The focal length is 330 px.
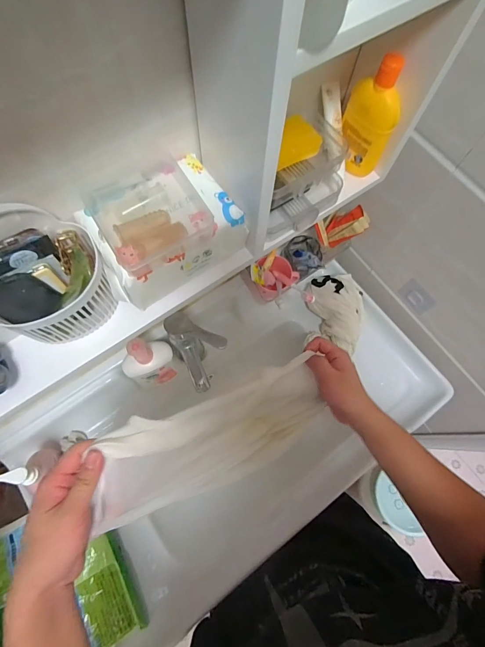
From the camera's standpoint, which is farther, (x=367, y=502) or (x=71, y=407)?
(x=367, y=502)

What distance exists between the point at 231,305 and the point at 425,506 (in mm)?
498

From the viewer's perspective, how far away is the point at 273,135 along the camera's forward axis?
0.259 meters

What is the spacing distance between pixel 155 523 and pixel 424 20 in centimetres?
82.1

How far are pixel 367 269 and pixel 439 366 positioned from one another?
10.42 inches

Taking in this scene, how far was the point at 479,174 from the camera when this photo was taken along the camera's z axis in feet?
1.458

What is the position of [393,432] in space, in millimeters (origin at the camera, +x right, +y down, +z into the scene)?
(203, 147, 442)

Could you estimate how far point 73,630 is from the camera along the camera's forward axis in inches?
12.08

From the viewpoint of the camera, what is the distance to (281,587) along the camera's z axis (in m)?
0.481

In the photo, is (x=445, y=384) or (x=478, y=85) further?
(x=445, y=384)

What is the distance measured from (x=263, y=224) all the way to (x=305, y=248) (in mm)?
372

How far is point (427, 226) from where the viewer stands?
54.9 cm

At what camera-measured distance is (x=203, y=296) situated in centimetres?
71.8

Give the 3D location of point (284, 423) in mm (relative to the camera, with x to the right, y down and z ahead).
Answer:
(67, 162, 533)

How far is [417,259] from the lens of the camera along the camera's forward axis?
608 mm

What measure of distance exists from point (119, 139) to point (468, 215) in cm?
48.1

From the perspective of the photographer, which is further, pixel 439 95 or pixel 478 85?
pixel 439 95

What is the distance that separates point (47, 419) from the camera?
62.3cm

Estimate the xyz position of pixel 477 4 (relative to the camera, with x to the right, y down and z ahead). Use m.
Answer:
(0.203, -0.275, 0.283)

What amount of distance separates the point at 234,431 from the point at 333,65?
0.486 metres

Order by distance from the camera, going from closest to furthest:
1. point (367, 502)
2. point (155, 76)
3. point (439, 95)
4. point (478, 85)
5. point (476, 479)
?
point (155, 76)
point (478, 85)
point (439, 95)
point (367, 502)
point (476, 479)

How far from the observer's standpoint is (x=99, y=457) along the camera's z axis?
32.8cm

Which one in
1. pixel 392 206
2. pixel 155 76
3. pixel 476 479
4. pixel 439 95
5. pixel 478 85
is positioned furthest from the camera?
pixel 476 479
